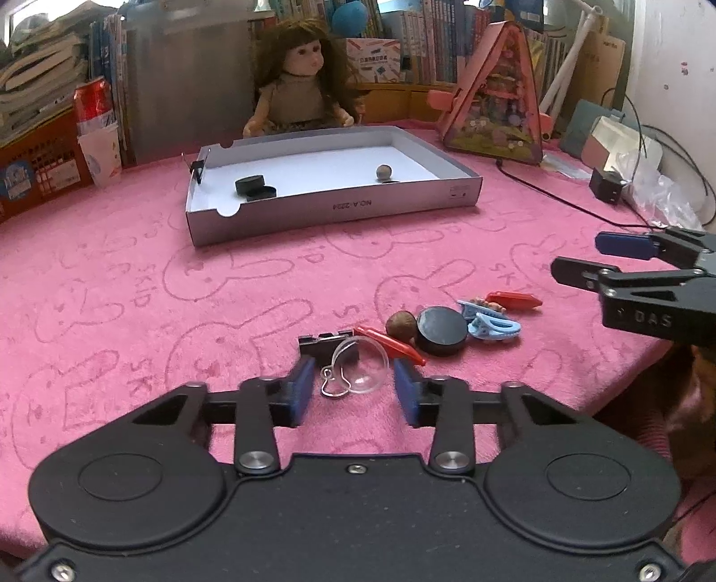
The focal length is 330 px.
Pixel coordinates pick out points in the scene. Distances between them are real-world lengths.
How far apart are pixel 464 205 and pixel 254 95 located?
406 millimetres

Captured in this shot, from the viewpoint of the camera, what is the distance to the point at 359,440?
0.15 metres

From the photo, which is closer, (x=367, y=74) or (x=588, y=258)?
(x=588, y=258)

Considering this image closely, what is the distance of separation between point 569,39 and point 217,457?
1.04 metres

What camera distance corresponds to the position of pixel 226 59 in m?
0.46

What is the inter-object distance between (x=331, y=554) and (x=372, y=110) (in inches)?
27.15

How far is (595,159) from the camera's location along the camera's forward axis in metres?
0.55

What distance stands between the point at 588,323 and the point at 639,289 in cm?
9.7

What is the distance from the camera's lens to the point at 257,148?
1.465 feet

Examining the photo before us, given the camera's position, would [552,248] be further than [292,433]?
Yes

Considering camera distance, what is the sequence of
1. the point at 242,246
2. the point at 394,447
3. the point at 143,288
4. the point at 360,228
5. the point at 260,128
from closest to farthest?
the point at 394,447
the point at 143,288
the point at 242,246
the point at 360,228
the point at 260,128

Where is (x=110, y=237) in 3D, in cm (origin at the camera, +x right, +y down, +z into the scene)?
(-27.2, -5.0, 29.3)

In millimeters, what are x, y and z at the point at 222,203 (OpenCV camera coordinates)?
(-146, -86, 337)

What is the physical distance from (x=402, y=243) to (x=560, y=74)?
706mm

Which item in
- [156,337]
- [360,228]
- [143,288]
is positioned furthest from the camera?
[360,228]

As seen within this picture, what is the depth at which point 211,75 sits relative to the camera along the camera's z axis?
46.9 cm

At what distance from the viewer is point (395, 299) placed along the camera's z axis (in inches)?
9.25

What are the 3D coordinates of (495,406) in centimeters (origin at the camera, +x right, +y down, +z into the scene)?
(4.1, 3.7, 8.9)

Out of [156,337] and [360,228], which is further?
[360,228]

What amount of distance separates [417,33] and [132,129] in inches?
23.16

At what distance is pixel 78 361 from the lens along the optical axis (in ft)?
0.56

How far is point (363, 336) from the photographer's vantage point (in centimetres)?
19.2

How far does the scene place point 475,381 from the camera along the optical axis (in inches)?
7.18
